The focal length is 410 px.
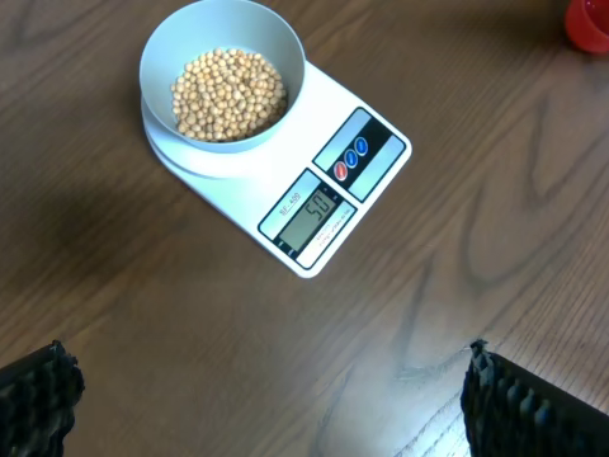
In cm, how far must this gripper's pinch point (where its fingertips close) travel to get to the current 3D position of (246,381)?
25.0

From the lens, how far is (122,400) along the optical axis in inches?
12.39

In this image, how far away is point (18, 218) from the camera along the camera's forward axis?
0.339 m

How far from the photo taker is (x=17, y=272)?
0.330 meters

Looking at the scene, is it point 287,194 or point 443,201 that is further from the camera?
point 443,201

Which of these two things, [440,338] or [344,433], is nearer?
[344,433]

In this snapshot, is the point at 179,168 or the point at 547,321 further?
the point at 547,321

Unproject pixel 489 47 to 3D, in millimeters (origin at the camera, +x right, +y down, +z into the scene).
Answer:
(179, -176, 413)

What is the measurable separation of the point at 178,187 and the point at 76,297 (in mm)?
125

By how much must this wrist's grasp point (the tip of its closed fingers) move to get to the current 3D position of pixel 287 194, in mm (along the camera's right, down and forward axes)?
(-7, -61, 245)

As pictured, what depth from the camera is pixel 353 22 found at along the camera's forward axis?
40.8 cm

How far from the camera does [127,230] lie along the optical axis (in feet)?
1.132

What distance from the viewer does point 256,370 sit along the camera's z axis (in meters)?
0.328

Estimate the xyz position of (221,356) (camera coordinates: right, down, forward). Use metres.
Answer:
(-0.068, 0.103, 0.329)

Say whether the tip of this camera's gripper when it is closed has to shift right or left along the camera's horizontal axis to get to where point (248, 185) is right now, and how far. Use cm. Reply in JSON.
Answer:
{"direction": "left", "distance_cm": 3.9}

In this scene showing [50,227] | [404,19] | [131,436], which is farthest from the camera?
[404,19]

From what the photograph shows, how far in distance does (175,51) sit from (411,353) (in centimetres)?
30.8

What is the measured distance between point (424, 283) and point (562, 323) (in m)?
0.119

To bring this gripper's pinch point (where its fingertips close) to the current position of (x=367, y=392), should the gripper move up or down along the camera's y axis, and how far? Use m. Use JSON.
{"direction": "down", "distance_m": 0.097}

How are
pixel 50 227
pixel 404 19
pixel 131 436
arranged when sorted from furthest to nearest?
1. pixel 404 19
2. pixel 50 227
3. pixel 131 436

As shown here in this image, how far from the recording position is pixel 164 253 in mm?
343

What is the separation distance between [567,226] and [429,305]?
14.5cm

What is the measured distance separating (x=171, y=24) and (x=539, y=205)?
0.344m

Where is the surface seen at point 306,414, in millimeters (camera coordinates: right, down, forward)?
(1, 146, 324)

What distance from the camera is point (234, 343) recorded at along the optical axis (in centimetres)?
33.2

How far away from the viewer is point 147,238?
0.345 m

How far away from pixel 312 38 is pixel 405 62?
92mm
